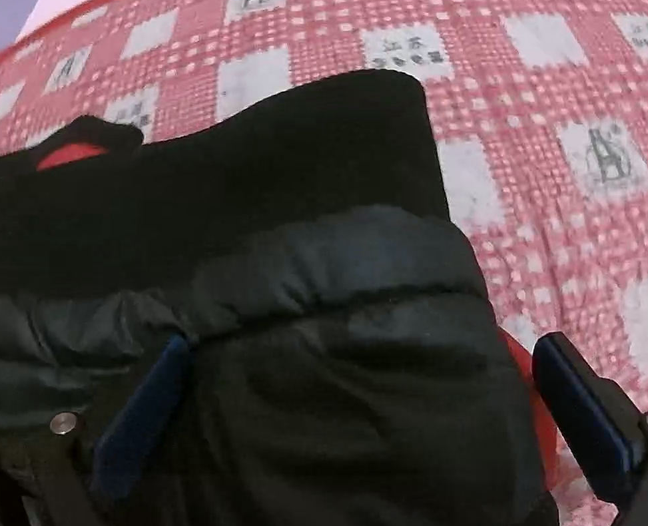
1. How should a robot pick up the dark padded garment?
Pinch a thick fold of the fabric firmly and lift it slowly so it doesn't slip or snag.
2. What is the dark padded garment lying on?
A red-and-white checked cloth
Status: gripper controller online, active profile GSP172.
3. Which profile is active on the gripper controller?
The active profile is GSP172.
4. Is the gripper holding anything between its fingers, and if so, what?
The gripper's fingers are on either side of a dark, puffy garment, but it isn't clear whether they are gripping it.
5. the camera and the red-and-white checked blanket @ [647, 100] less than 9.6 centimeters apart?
no
